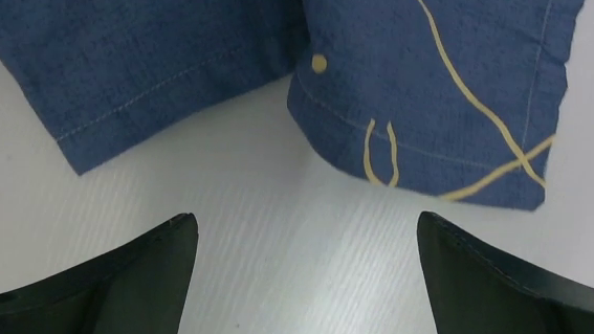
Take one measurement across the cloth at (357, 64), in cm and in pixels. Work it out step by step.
Real size ≈ 28.0 cm
Opposite edges: (5, 64), (564, 64)
Apparent size = 564 - 5 = 559 px
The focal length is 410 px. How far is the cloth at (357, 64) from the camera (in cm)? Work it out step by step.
Distance from the camera = focal length × real size / apparent size = 410 × 28.0 / 559 = 20.5 cm
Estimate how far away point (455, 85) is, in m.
0.215
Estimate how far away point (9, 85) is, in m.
0.188
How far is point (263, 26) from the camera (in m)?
0.197
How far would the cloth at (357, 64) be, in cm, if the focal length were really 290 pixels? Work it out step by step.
Distance from the camera = focal length × real size / apparent size = 290 × 28.0 / 559 = 14.5 cm
